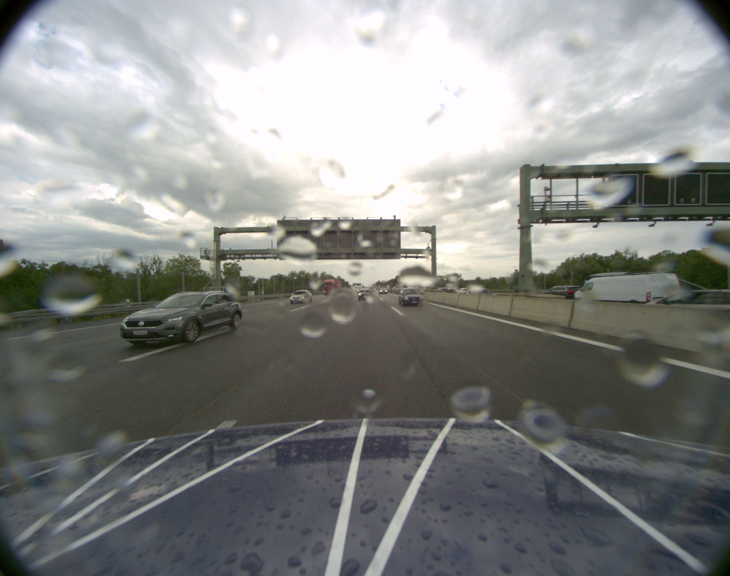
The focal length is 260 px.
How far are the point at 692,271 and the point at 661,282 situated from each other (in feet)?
203

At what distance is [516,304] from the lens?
1154 cm

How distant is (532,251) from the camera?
47.4 feet

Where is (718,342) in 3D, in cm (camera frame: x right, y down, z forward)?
(669, 98, 487)

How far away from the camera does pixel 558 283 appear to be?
209ft

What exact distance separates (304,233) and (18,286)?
145ft

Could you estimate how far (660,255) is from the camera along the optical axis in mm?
72930

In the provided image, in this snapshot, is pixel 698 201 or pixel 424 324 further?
pixel 698 201

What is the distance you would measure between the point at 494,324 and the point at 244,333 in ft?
33.4

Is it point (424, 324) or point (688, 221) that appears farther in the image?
point (688, 221)

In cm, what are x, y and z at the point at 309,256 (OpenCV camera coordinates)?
(-779, -477, 3536)

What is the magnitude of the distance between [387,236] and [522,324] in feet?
87.8

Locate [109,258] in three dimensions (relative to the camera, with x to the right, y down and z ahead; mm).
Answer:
(-45092, -5776, 45020)

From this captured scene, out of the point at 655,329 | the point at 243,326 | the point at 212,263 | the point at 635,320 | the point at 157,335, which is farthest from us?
the point at 212,263

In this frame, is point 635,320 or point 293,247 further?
point 293,247

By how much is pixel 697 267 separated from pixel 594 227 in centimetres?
6346

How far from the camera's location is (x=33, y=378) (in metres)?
5.19

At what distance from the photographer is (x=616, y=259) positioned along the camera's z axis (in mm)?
74235

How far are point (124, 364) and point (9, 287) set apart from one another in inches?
2092

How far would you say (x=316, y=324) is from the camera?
11599mm

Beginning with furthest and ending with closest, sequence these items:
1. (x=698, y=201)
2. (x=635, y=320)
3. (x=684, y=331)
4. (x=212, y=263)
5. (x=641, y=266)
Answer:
(x=641, y=266) > (x=212, y=263) > (x=698, y=201) > (x=635, y=320) > (x=684, y=331)

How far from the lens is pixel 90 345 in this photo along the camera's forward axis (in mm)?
8383

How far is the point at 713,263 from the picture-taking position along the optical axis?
49234 mm
